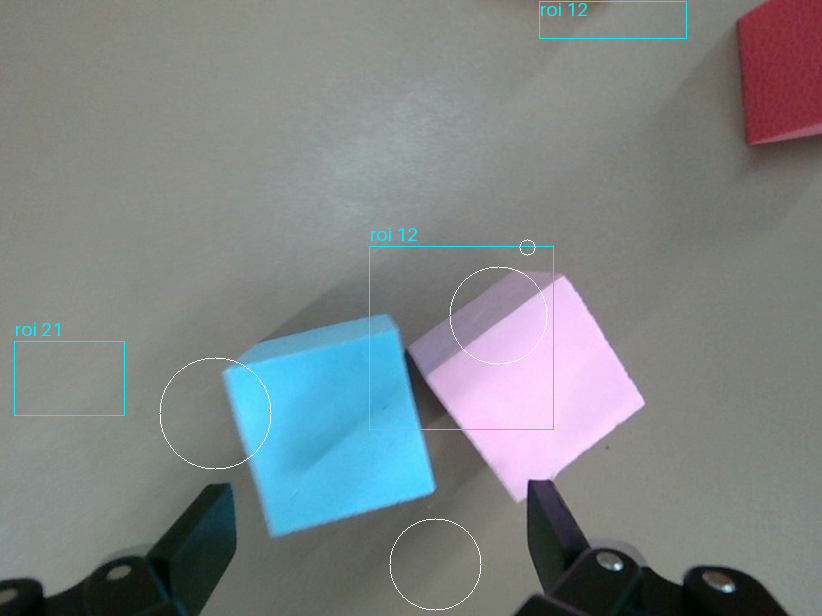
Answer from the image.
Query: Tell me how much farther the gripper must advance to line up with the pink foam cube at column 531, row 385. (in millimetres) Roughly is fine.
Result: 12 mm
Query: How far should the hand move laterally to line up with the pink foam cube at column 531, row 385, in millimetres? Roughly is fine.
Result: right by 51 mm
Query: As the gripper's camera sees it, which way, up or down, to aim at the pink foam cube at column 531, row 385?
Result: up
